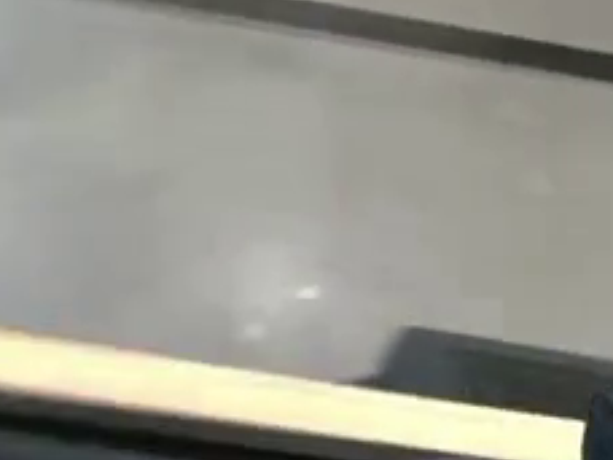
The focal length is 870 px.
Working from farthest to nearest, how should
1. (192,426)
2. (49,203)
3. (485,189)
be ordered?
(485,189), (49,203), (192,426)

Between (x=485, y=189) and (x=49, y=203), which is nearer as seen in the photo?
(x=49, y=203)

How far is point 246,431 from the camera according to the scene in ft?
0.71

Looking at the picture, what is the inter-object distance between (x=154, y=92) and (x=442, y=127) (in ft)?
1.57

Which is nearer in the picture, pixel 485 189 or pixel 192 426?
pixel 192 426

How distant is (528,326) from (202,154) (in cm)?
55.2

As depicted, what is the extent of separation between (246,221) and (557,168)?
533 mm

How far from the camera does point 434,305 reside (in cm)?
128.8

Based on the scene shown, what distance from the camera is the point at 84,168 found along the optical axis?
1.32 meters

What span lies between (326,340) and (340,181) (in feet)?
0.92

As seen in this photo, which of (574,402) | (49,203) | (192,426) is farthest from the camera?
(49,203)

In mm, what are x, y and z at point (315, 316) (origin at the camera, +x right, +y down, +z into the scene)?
(9, 123, 1241)

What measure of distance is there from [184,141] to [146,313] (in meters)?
0.31

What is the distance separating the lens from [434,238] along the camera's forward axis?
4.444 ft

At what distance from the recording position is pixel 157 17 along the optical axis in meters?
1.52

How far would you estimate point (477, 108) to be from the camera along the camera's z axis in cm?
152.2

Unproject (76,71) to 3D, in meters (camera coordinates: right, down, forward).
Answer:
(-0.384, -0.262, 1.424)

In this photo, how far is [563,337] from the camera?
4.252 ft

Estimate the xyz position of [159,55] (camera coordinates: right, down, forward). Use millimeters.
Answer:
(-252, -294, 1472)

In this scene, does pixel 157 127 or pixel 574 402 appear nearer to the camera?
pixel 574 402

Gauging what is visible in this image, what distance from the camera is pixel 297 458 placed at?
219mm

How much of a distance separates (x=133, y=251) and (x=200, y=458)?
1060mm

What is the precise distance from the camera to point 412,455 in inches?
8.68
